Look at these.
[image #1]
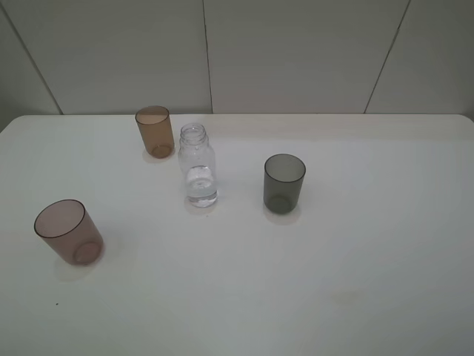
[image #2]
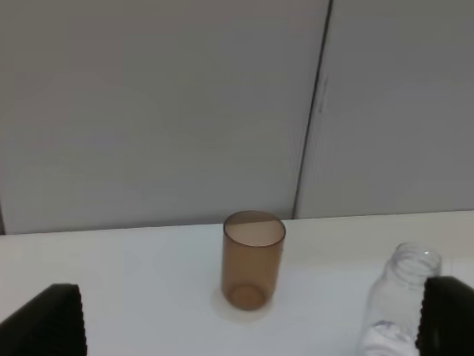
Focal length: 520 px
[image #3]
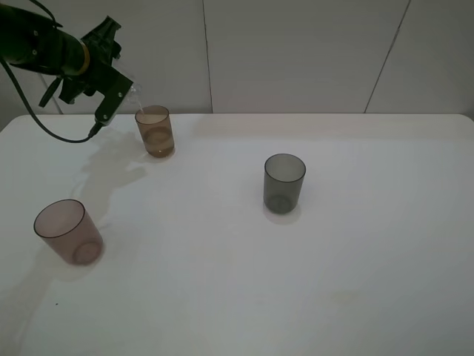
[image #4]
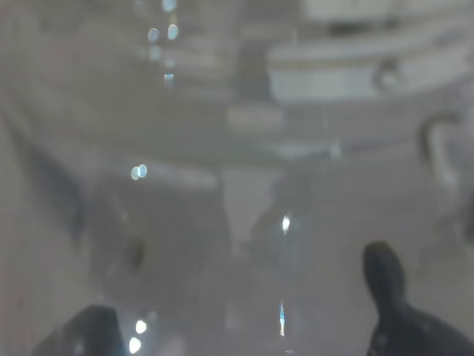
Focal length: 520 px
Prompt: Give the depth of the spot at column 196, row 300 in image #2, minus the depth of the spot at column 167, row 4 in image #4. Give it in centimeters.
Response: 34.3 centimetres

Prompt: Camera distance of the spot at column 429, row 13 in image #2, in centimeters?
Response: 59.9 centimetres

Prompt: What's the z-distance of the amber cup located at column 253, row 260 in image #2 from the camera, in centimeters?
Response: 53.8 centimetres

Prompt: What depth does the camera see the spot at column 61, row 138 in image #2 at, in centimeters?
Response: 60.8 centimetres

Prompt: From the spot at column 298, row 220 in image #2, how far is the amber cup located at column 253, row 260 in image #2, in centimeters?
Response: 21.4 centimetres

